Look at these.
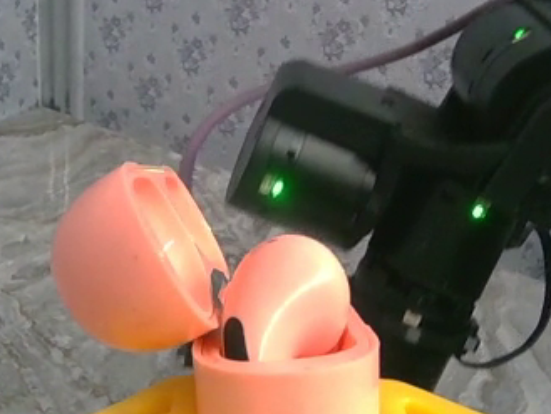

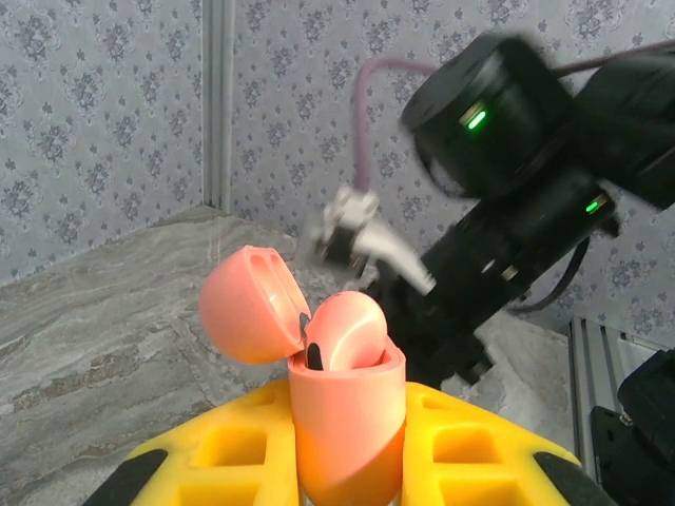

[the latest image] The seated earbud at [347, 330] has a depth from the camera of 7.5 centimeters.
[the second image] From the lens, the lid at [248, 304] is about 7.6 centimeters away.
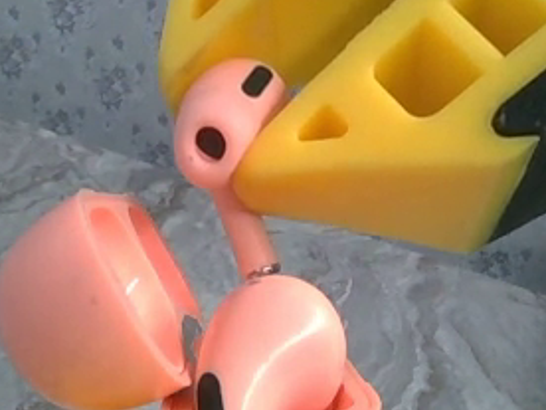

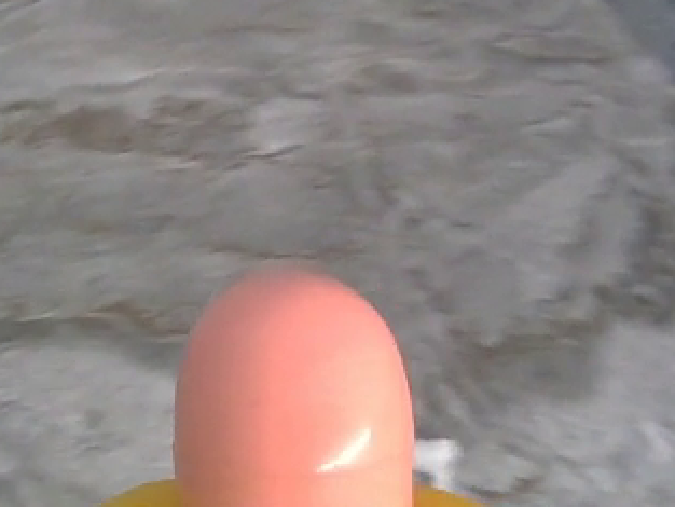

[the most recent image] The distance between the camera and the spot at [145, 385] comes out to 30.5 centimeters.
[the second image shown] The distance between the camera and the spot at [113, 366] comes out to 44.9 centimeters.
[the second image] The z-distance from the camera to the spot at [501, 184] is 19.7 centimeters.
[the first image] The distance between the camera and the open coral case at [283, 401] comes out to 6.7 centimeters.
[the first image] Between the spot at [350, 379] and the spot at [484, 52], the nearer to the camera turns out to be the spot at [350, 379].
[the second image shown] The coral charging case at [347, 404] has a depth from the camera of 6.5 centimeters.
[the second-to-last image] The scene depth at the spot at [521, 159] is 8.7 centimeters.
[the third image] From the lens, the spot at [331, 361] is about 7.5 centimeters away.
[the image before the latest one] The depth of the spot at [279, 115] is 9.3 centimeters.
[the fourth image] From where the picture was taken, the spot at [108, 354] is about 30.5 centimeters away.
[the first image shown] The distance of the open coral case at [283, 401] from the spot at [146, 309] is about 2.1 centimeters.
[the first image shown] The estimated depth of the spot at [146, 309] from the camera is 7.7 centimeters.
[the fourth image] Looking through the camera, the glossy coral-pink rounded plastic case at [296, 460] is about 7.2 centimeters away.
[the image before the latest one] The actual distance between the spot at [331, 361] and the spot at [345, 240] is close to 60.5 centimeters.
